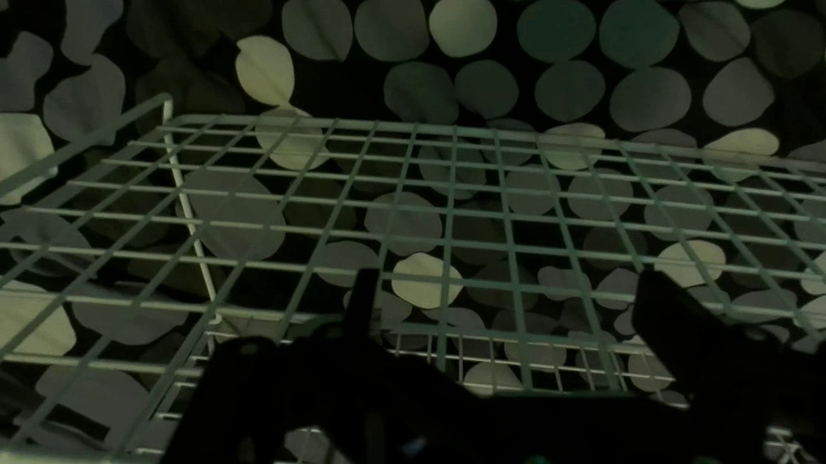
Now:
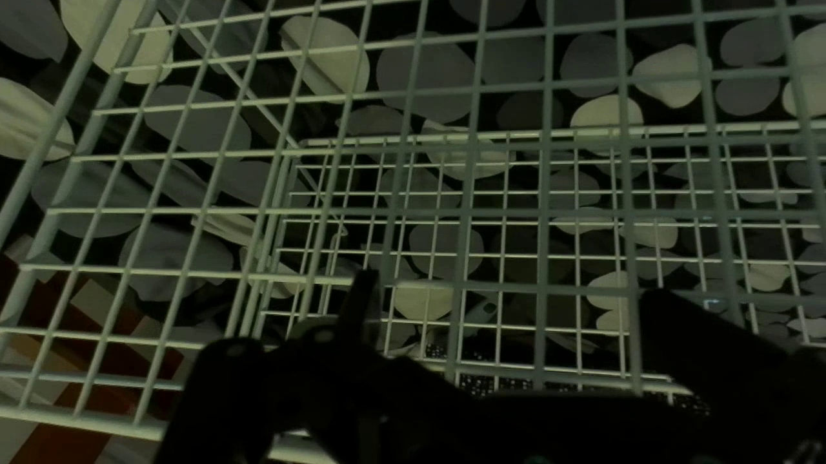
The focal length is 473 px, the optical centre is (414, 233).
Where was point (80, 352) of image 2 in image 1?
out of view
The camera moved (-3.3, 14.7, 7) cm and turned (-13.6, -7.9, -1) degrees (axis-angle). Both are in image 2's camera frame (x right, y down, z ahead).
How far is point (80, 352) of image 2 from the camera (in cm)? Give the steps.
Match in image 1: out of view, so can't triangulate
Depth by eye ≈ 64.2 cm
